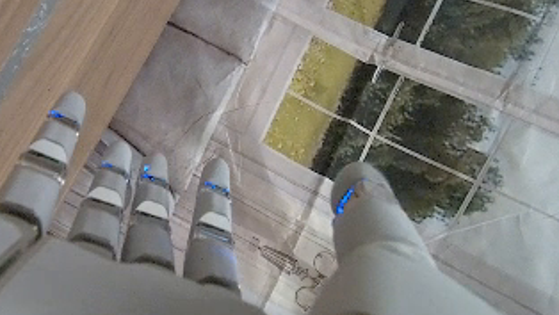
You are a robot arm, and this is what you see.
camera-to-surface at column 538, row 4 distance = 22.8 in.
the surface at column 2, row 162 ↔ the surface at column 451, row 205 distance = 20.2 in.
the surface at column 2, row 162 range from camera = 10.5 in.
